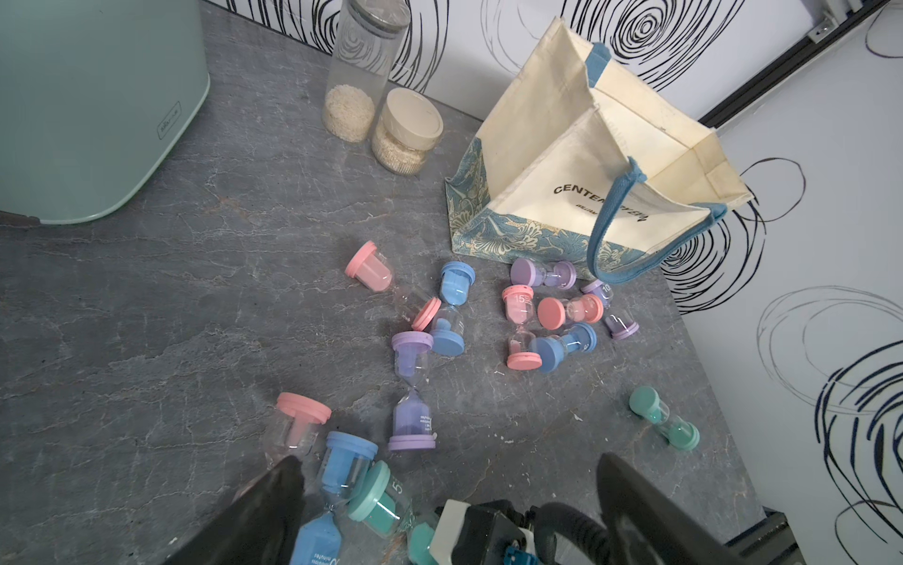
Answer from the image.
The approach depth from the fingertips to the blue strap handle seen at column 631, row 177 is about 0.247 metres.
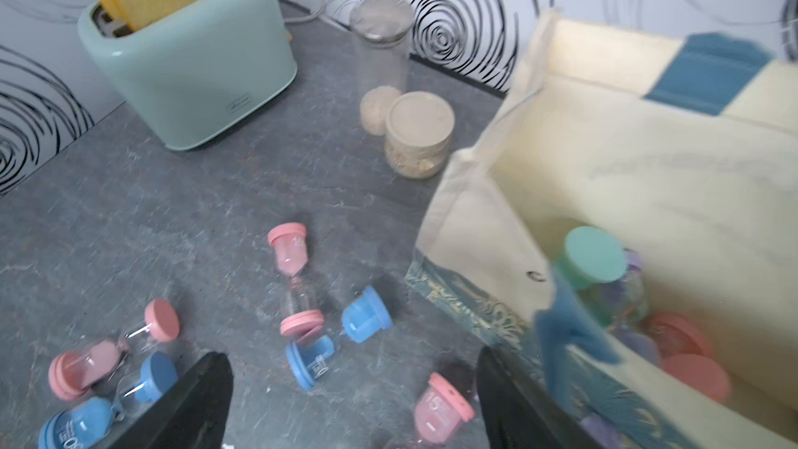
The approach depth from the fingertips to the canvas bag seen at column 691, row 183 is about 0.136 metres.
